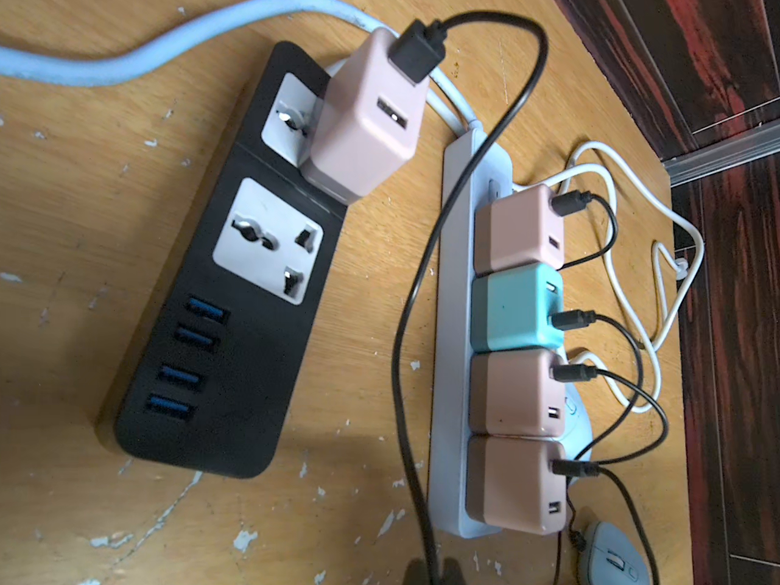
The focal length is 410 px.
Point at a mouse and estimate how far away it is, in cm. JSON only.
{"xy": [611, 568], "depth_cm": 34.2}
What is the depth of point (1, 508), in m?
0.119
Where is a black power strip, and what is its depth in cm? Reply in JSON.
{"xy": [201, 411], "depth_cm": 13.0}
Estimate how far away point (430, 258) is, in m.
0.257
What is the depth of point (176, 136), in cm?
16.0
